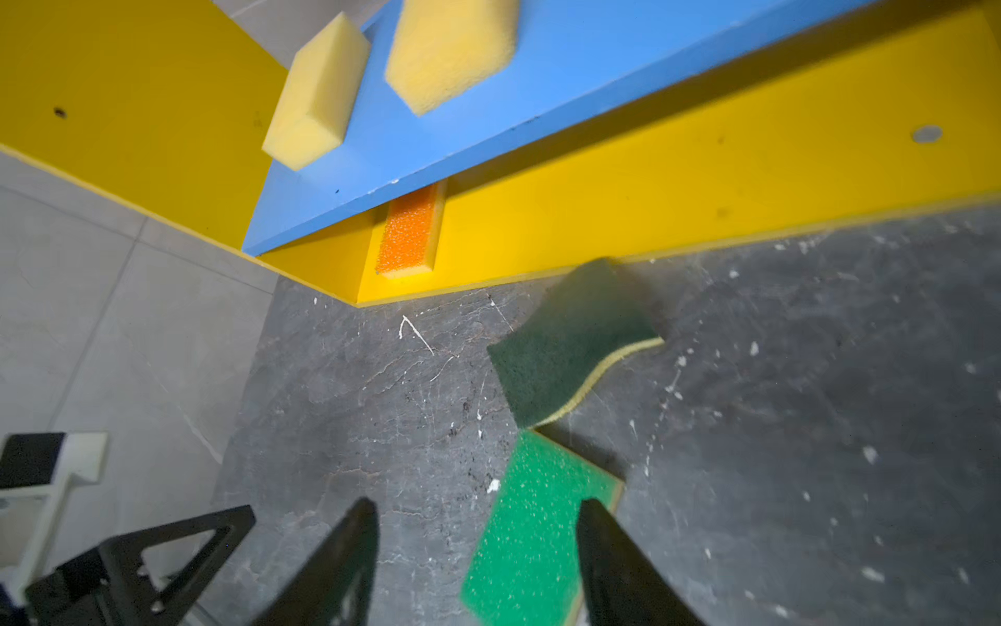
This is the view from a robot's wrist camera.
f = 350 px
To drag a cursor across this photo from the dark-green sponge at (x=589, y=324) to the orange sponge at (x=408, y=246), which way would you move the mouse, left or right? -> left
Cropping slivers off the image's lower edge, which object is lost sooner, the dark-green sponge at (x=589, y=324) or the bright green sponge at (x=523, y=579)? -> the bright green sponge
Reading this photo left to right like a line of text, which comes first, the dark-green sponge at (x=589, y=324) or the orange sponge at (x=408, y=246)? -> the orange sponge
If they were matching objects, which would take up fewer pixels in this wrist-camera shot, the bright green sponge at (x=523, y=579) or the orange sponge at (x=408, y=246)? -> the orange sponge
